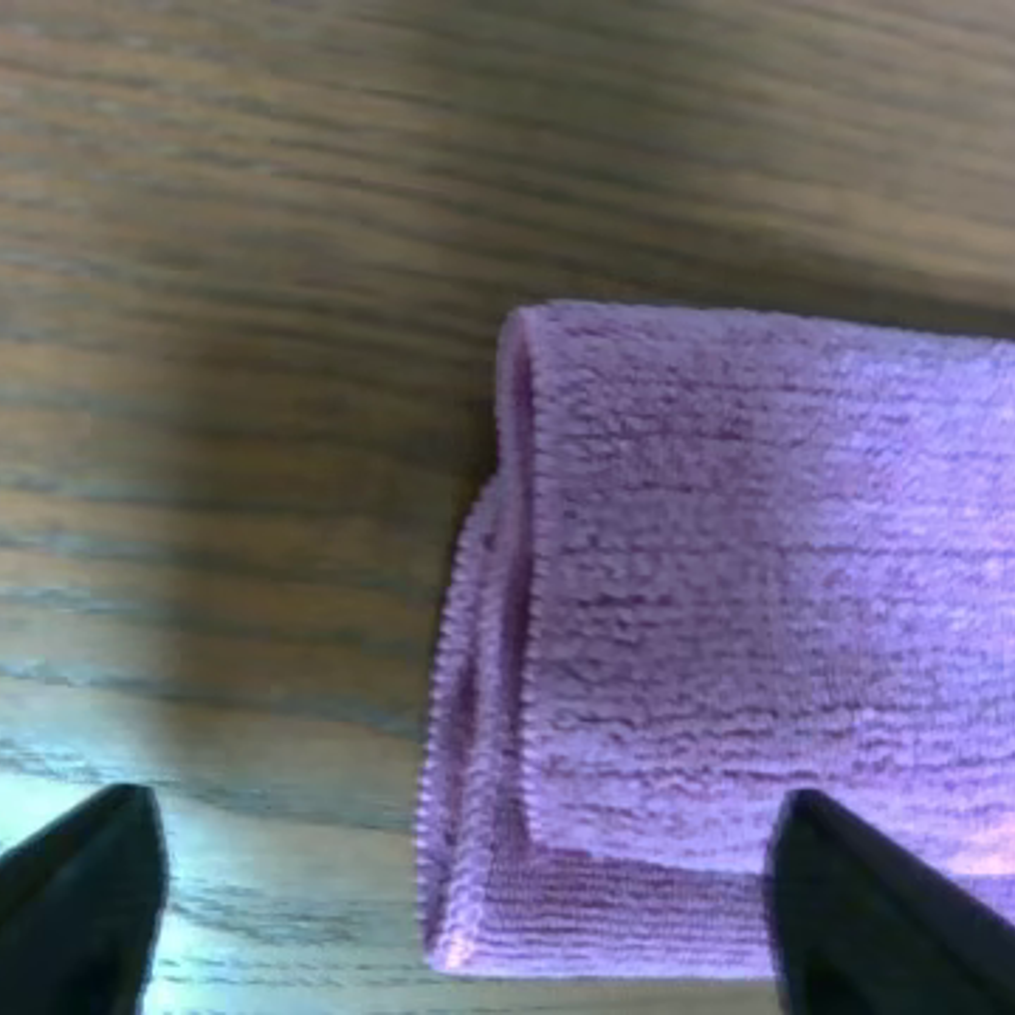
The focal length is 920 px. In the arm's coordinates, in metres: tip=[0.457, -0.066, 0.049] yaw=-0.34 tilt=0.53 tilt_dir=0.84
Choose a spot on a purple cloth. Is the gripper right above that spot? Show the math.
Purple cloth: pixel (917, 573)
Spot straight below the gripper: (377, 721)
Offset right in the image ≈ 0.068 m
Offset up in the image ≈ 0.026 m
Image right, in the arm's axes = (cos(yaw), sin(yaw)) = (cos(-0.34), sin(-0.34)) = (0.943, -0.333)
Image up, in the arm's axes = (-sin(yaw), cos(yaw)) = (0.333, 0.943)
Move = offset right × image right + offset up × image up = 0.068 × (0.943, -0.333) + 0.026 × (0.333, 0.943) = (0.073, 0.002) m
Target = tip + move = (0.457, -0.066) + (0.073, 0.002) = (0.530, -0.064) m
Distance to move = √(0.073² + 0.002²) = 0.073 m
Lined up (within 0.02 m)? 0.073 ≥ 0.02, so no
